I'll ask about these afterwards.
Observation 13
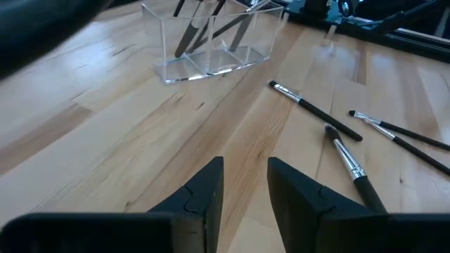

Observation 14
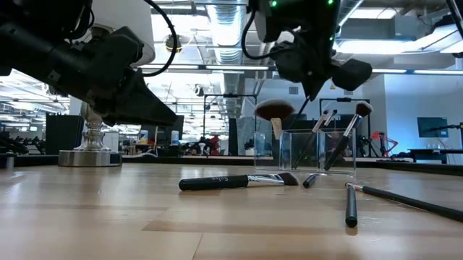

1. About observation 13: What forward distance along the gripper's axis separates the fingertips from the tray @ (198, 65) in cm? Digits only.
24.8
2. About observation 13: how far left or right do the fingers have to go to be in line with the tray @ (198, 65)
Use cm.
left by 5.2
